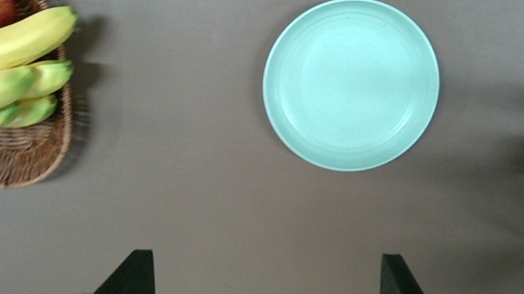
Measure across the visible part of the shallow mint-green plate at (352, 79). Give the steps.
Real size ≈ 20.3 cm
Opposite edges: (263, 84), (438, 84)
Size in the image = 438 - 263 = 175 px
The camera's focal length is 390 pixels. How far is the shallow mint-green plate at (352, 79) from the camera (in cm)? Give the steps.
Distance = focal length × real size / size in the image = 390 × 20.3 / 175 = 45.2 cm
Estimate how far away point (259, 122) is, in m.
0.48
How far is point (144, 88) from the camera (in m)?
0.48
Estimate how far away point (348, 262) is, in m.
0.53
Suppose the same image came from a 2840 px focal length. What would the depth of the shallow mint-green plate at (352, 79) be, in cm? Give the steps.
Distance = focal length × real size / size in the image = 2840 × 20.3 / 175 = 329.4 cm
